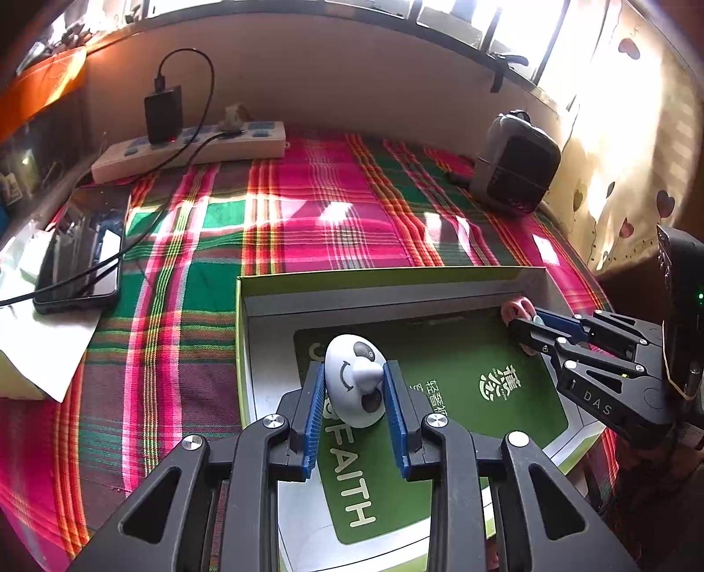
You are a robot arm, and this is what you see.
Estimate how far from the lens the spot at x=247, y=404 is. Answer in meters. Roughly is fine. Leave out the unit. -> 0.10
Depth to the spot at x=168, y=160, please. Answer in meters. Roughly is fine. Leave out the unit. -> 0.22
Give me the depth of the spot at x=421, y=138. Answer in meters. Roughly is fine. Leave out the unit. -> 0.41
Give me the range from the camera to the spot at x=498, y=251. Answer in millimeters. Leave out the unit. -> 259
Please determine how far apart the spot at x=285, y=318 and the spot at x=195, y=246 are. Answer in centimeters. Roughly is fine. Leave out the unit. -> 9
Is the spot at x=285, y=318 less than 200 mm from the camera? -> yes
